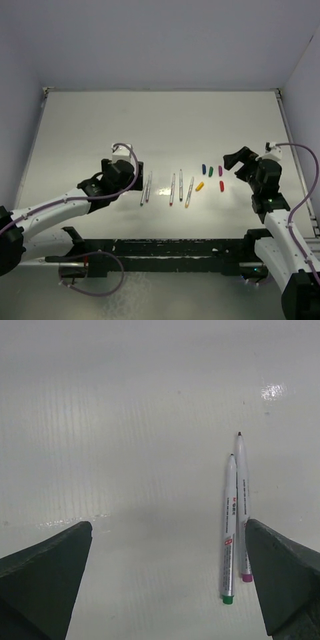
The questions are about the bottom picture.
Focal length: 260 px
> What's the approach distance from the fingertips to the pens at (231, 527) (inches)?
1.7 inches
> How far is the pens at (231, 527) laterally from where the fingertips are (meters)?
0.052 meters right
